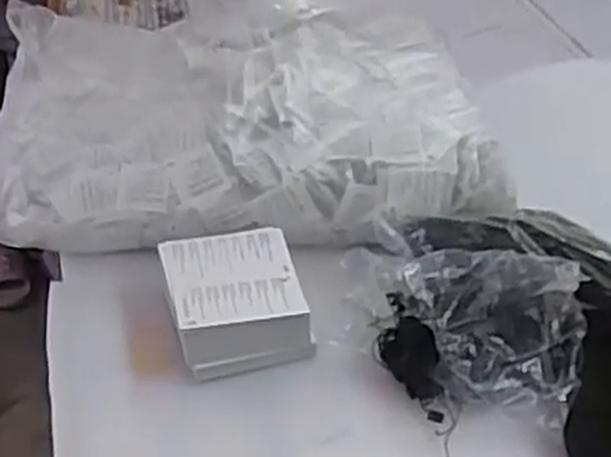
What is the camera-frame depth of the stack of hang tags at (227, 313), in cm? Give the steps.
Edge pixels: (221, 234), (252, 371)
Real size parallel to the image plane ≈ 10.2 cm
Apparent size = √((252 − 221)² + (371 − 234)²) = 140 px
Focal length ≈ 890 px
Depth = focal length × real size / apparent size = 890 × 10.2 / 140 = 64.8 cm
